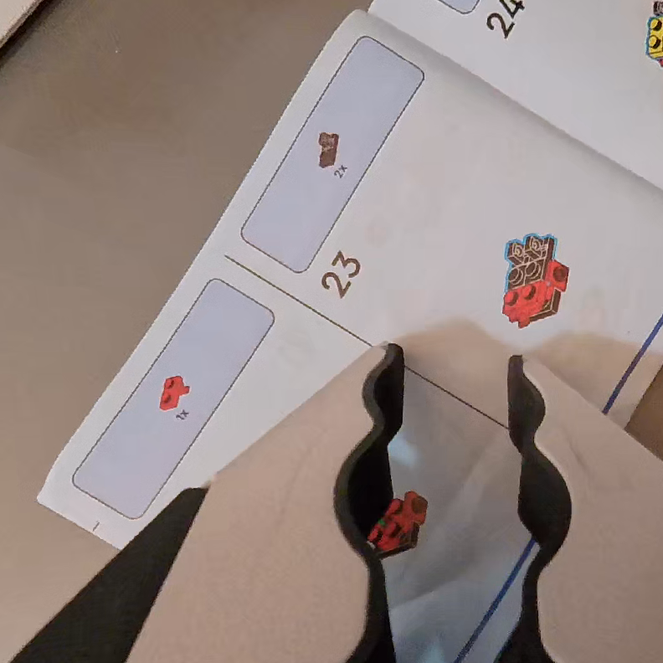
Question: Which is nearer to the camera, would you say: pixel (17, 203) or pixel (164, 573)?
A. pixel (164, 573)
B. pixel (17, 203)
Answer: A.

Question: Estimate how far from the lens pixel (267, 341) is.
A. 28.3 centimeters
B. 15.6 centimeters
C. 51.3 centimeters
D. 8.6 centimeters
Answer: B.

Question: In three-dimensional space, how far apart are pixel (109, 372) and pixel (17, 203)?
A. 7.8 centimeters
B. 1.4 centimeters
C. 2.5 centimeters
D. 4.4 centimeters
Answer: D.

